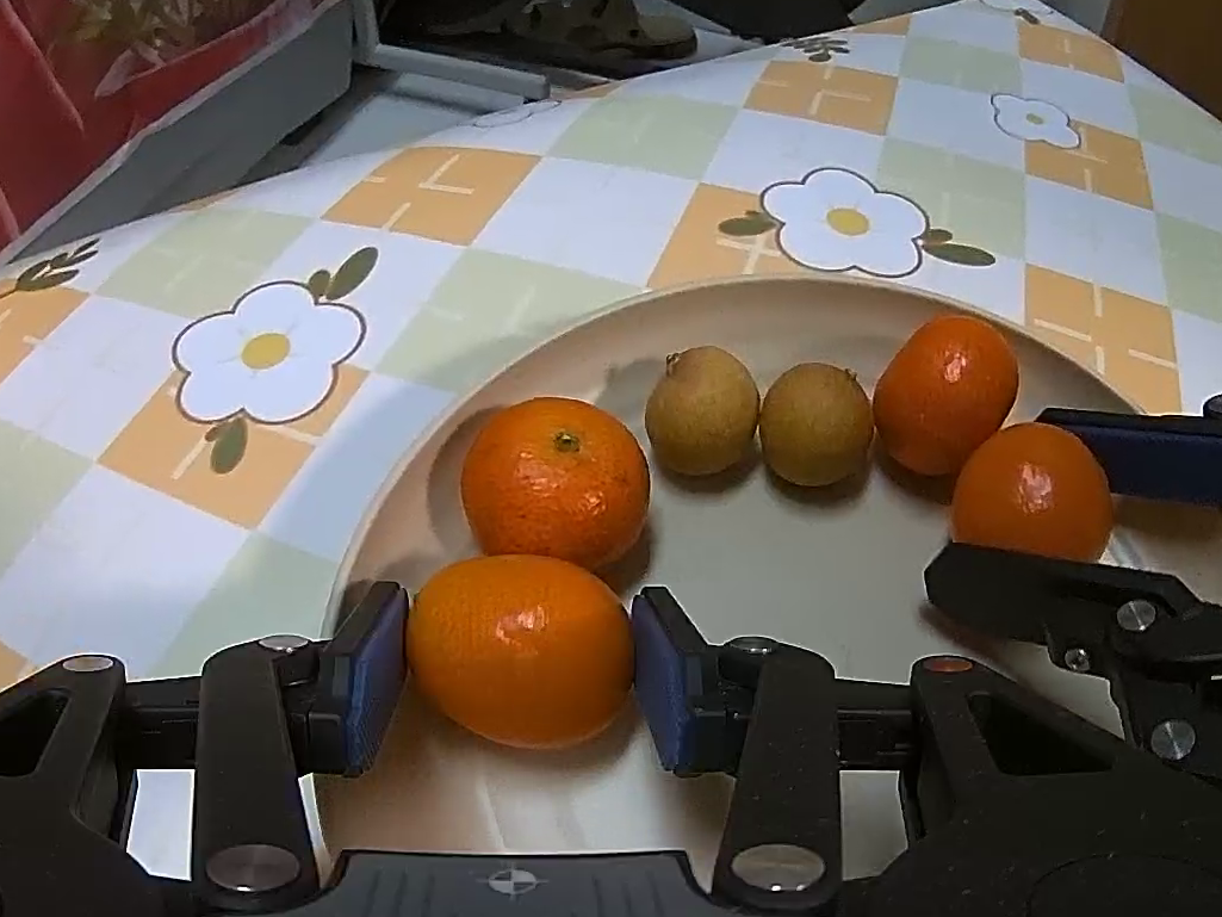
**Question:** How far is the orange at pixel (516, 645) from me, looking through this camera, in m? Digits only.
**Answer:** 0.143

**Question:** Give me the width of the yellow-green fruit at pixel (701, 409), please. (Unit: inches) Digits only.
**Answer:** 0.9

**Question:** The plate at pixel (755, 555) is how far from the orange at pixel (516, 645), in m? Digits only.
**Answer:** 0.067

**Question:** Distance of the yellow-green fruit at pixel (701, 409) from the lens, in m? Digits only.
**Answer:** 0.187

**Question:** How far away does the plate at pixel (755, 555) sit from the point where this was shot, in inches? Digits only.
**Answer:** 7.3

